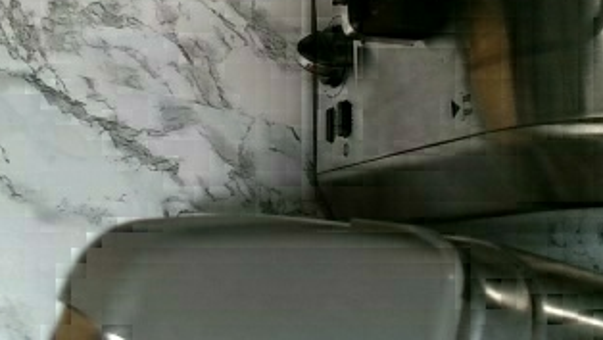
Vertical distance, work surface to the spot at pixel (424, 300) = 21 centimeters
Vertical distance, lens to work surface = 30 centimeters
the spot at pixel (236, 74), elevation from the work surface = 0 centimeters
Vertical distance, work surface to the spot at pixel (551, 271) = 20 centimeters
